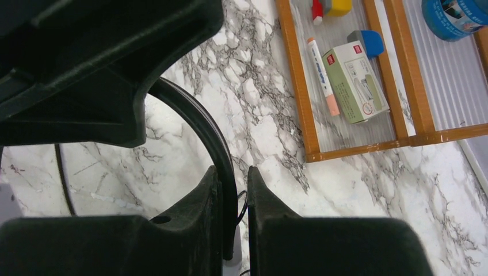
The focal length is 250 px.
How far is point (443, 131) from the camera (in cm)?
22.1
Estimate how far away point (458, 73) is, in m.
0.267
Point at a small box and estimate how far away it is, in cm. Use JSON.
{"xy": [356, 87], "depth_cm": 34.6}
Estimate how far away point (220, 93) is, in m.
0.347
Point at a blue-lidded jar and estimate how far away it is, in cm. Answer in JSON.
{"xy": [456, 17], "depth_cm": 24.0}
